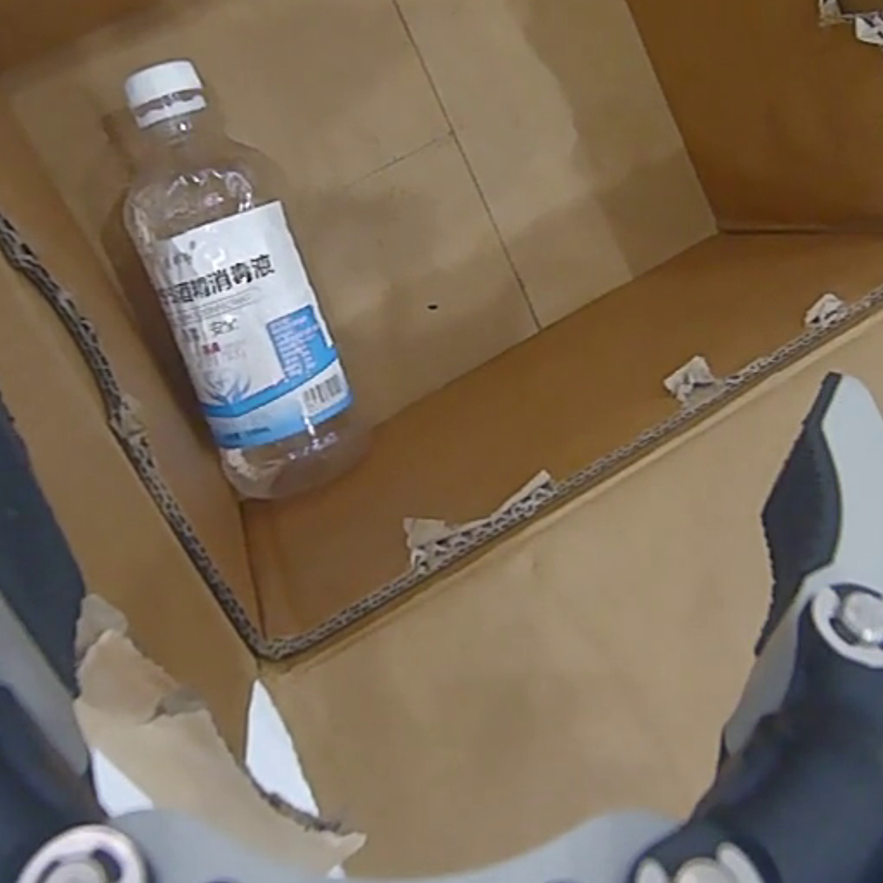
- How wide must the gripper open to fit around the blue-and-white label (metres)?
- Approx. 0.058 meters
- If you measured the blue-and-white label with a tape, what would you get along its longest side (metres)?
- Approx. 0.091 meters
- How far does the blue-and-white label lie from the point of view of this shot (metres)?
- Approx. 0.326 meters
